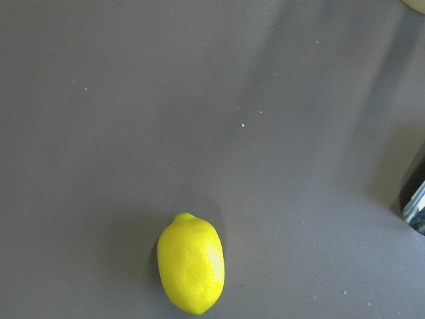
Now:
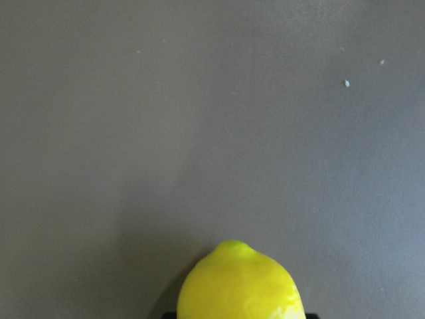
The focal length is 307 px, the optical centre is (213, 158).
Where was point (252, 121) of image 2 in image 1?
[194, 149]
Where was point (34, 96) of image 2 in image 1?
[78, 145]
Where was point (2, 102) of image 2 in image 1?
[62, 150]
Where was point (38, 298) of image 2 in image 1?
[86, 254]
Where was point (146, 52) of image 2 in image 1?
[135, 118]
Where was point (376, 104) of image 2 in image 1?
[260, 134]
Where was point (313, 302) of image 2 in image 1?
[237, 246]
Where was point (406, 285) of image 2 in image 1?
[289, 232]
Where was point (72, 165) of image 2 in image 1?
[100, 180]
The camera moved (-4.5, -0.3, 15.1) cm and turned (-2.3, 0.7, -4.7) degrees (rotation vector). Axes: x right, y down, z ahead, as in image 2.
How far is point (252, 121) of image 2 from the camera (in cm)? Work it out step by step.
Match in image 1: (194, 149)
Lens distortion: small
With the camera's turn undone = (194, 149) rotated by (2.3, -0.7, 4.7) degrees = (192, 135)
Disparity in x = 192 − 252 = -60 px
Pixels from centre = 192 − 213 = -21 px
Depth = (focal length × move right − pixels from centre × move ahead) ÷ disparity = (307 × (-4.5) − (-21) × 15.1) ÷ (-60) = (-1381.5 − (-317.1)) ÷ (-60) = -1064.4 ÷ (-60) = 17.7 cm
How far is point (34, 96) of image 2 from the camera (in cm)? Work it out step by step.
Match in image 1: (78, 145)
Lens distortion: small
With the camera's turn undone = (78, 145) rotated by (2.3, -0.7, 4.7) degrees = (75, 121)
Disparity in x = 75 − 34 = 41 px
Pixels from centre = 75 − 213 = -138 px
Depth = (focal length × move right − pixels from centre × move ahead) ÷ disparity = (307 × (-4.5) − (-138) × 15.1) ÷ 41 = (-1381.5 − (-2083.8)) ÷ 41 = 702.3 ÷ 41 = 17.1 cm
